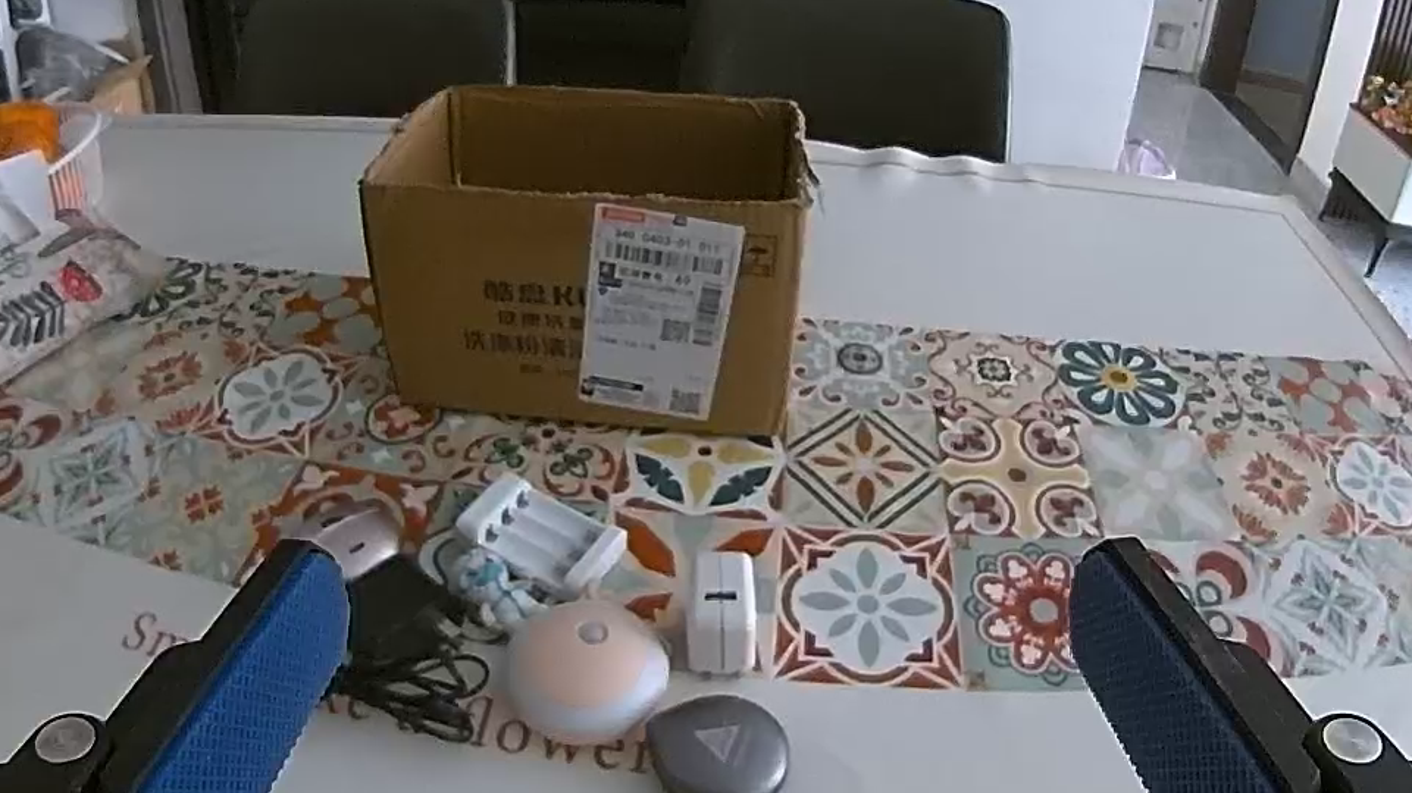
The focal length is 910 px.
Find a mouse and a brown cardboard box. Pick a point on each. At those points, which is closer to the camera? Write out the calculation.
Mouse: at (584, 668), depth ≈ 35.4 cm
Brown cardboard box: at (492, 198), depth ≈ 44.1 cm
Depths: 35.4 < 44.1
Closer: mouse
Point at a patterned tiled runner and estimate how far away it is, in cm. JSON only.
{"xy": [933, 489], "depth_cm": 49.1}
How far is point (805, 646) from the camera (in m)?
0.403
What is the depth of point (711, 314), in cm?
47.1
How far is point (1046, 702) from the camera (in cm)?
37.1
